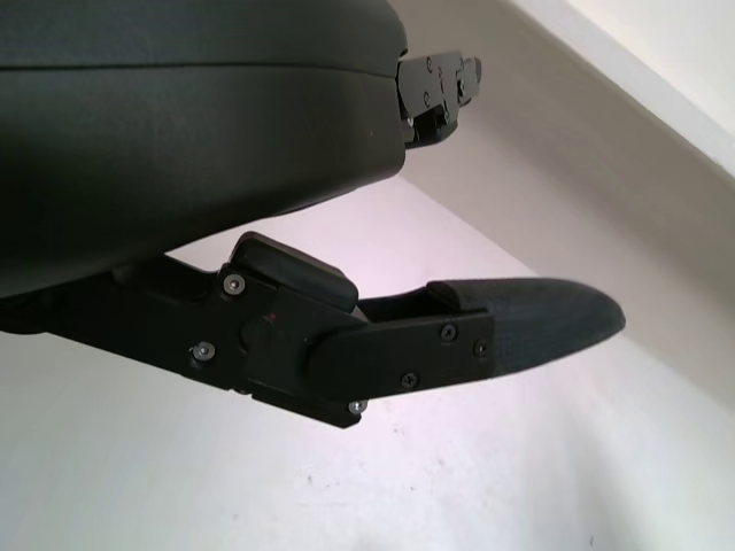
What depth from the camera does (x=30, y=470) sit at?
175mm
